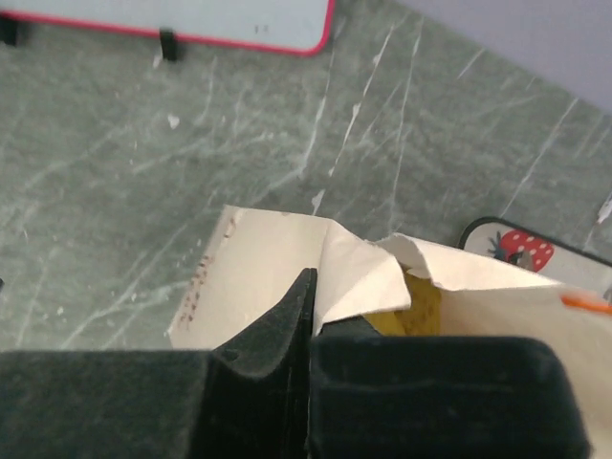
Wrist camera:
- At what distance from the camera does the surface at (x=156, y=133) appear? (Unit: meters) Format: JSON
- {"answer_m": 0.455}
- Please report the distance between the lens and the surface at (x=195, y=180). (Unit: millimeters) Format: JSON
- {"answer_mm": 454}
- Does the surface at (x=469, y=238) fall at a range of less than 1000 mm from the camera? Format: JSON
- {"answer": true}
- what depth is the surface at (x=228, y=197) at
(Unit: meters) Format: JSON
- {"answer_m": 0.457}
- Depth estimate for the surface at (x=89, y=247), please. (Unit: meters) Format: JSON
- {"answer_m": 0.430}
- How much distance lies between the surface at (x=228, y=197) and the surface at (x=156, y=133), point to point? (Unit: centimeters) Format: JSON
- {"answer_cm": 10.2}
